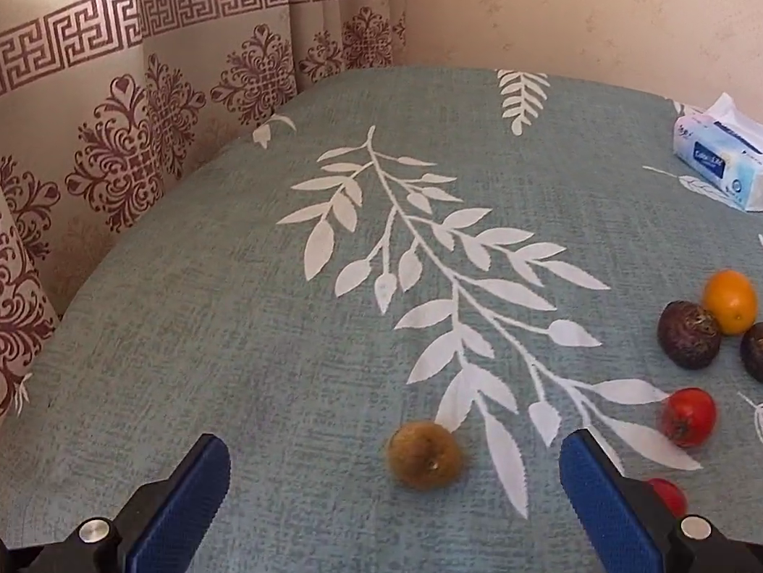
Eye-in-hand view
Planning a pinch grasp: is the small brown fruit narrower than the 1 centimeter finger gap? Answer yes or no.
No.

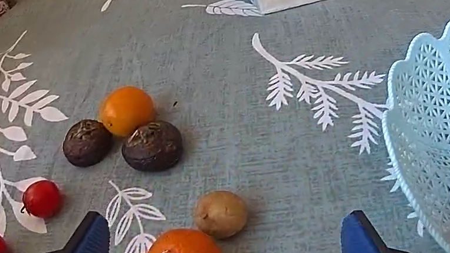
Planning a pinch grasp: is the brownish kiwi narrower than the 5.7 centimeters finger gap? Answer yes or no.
Yes.

